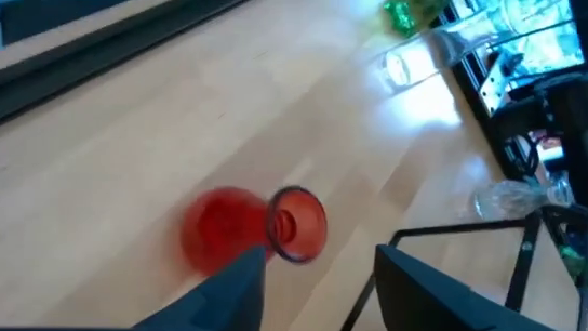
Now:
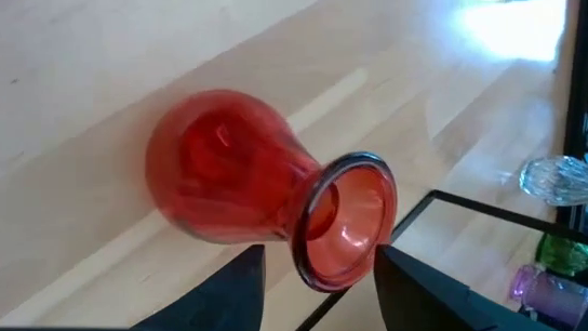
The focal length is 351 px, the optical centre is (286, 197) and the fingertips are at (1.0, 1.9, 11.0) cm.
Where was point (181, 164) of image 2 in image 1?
[201, 237]
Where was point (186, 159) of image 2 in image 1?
[204, 233]
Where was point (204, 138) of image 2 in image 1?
[214, 216]
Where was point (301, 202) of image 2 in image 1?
[265, 224]
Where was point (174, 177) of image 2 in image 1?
[201, 245]
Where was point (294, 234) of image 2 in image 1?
[269, 242]
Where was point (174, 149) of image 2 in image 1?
[196, 231]
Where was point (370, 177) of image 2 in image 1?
[302, 199]
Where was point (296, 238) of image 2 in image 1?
[271, 243]
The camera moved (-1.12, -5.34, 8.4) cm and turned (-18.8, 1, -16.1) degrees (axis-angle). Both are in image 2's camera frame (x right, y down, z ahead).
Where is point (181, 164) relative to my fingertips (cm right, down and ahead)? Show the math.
Match in image 1: (201, 237)
Lens distortion: small
Without the rotation = (201, 237) rotated by (18.8, -1, 16.1) degrees = (201, 95)
Parallax in y = 95 - 164 = -69 px
Pixels from centre = 95 - 197 = -102 px
Depth = (focal length * move down - pixels from centre * move ahead) / parallax = (351 * (-5.34) - (-102) * 8.4) / (-69) = (-1874.34 - (-856.8)) / (-69) = -1017.54 / (-69) = 14.7 cm
Right of the camera = (x - centre x) * depth / focal length = (181 - 286) * 14.7 / 351 = -4.4 cm
Down from the camera = (y - centre y) * depth / focal length = (164 - 197) * 14.7 / 351 = -1.4 cm
Offset = (right, down, depth) - fingertips = (-4.4, -1.4, 14.7) - (1.0, 1.9, 11.0) = (-5.4, -3.3, 3.7) cm
Between the fingers? no
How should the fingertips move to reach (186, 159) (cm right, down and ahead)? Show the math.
Match in image 1: (204, 233)
Lens distortion: small
Without the rotation = (204, 233) rotated by (18.8, -1, 16.1) degrees = (204, 91)
Parallax in y = 91 - 159 = -68 px
Pixels from centre = 91 - 197 = -106 px
Depth = (focal length * move down - pixels from centre * move ahead) / parallax = (351 * (-5.34) - (-106) * 8.4) / (-68) = (-1874.34 - (-890.4)) / (-68) = -983.94 / (-68) = 14.5 cm
Right of the camera = (x - centre x) * depth / focal length = (186 - 286) * 14.5 / 351 = -4.1 cm
Down from the camera = (y - centre y) * depth / focal length = (159 - 197) * 14.5 / 351 = -1.6 cm
Offset = (right, down, depth) - fingertips = (-4.1, -1.6, 14.5) - (1.0, 1.9, 11.0) = (-5.1, -3.5, 3.5) cm
Between the fingers? no
